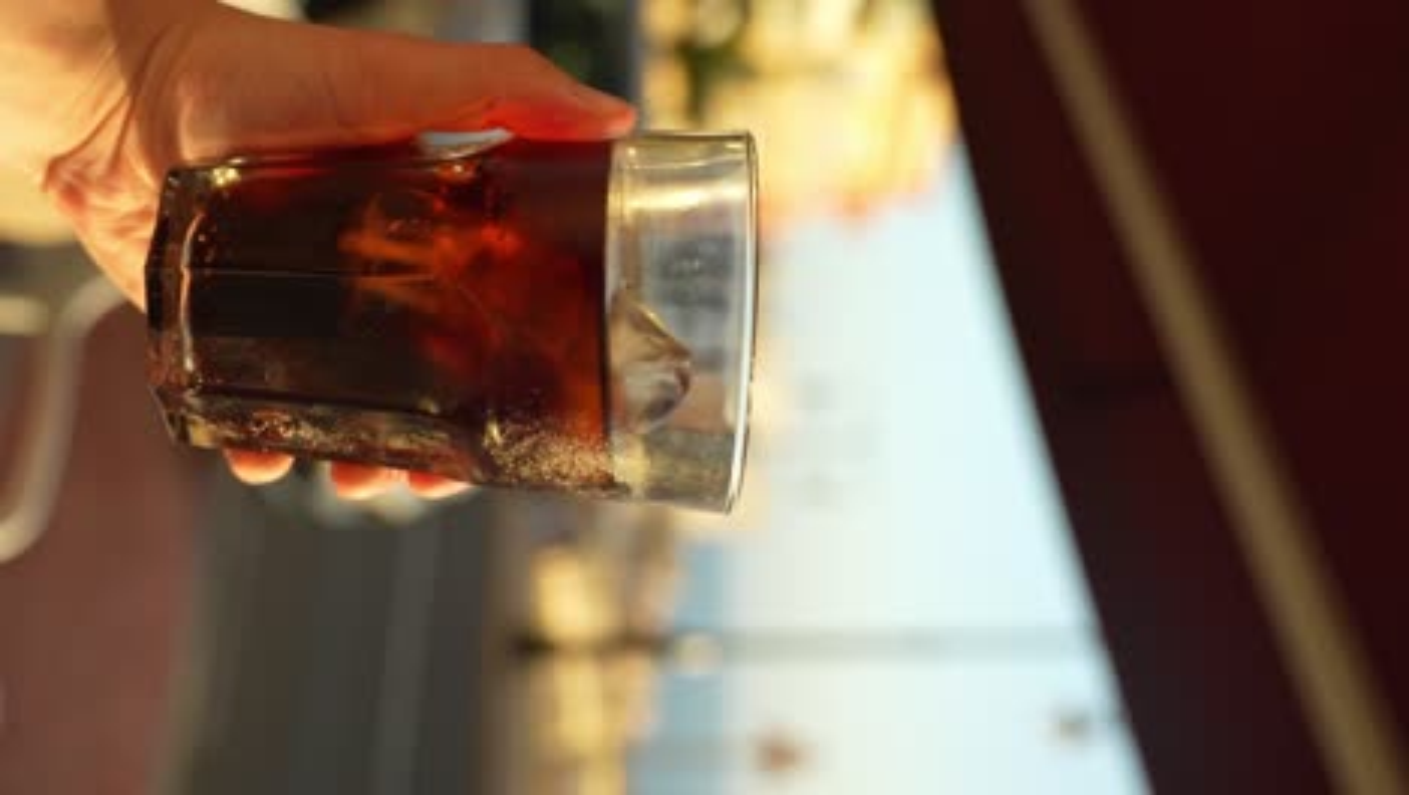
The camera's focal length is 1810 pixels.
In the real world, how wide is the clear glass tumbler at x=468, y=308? 0.068 metres.
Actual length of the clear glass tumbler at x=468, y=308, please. 0.124 metres.
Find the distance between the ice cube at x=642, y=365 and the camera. 0.367 metres.
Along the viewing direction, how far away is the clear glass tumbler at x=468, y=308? 0.367 metres.
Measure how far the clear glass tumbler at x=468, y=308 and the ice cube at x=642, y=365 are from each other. 0.037 metres.
